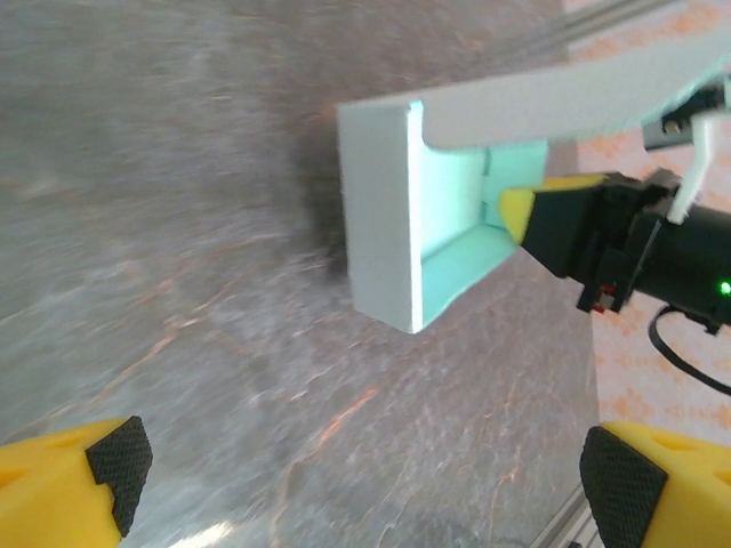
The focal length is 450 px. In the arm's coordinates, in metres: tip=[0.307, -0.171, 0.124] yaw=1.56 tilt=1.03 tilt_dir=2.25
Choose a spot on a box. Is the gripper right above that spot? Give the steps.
Box: pixel (383, 218)
Where the gripper would land: (125, 397)
Offset right in the picture ~ 0.078 m
Offset up in the picture ~ 0.072 m
Picture right, in the arm's axes = (cos(yaw), sin(yaw)) = (cos(1.56), sin(1.56)) = (0.011, 1.000)
Picture up, in the arm's axes = (-sin(yaw), cos(yaw)) = (-1.000, 0.011)
Move = offset right * picture right + offset up * picture up = 0.078 * (0.011, 1.000) + 0.072 * (-1.000, 0.011) = (-0.071, 0.079) m
New position = tip + move = (0.307, -0.171) + (-0.071, 0.079) = (0.236, -0.092) m
Length of the move = sqrt((-0.071)**2 + 0.079**2) = 0.106 m
Lined up (within 0.02 m)? 0.106 >= 0.02, so no
